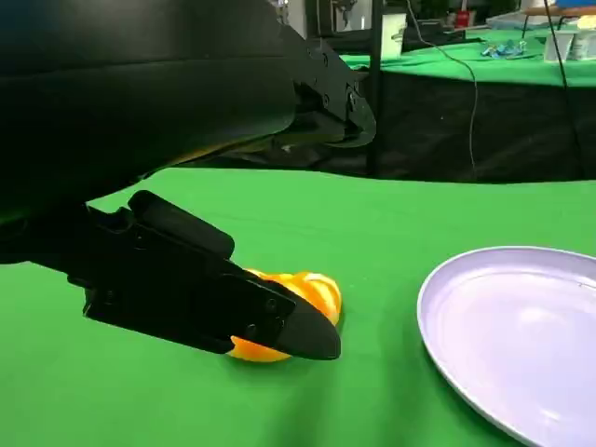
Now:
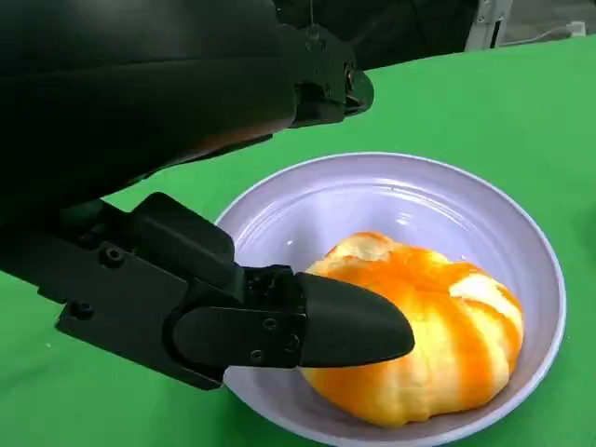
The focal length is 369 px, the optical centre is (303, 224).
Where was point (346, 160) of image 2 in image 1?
[540, 254]
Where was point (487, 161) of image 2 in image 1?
out of view
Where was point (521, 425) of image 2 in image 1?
out of view
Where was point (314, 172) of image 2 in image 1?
[509, 258]
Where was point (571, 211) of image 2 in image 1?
out of view
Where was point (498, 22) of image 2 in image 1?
out of view
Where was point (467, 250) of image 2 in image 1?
out of view
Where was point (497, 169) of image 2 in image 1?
out of view
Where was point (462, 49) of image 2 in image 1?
out of view
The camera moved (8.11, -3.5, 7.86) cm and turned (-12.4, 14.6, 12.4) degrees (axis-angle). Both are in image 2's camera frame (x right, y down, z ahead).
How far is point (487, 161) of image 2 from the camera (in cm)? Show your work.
Match in image 1: out of view, so can't triangulate
Depth ≈ 29.1 cm
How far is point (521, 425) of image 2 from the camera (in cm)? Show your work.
Match in image 1: out of view, so can't triangulate
Depth ≈ 15.9 cm
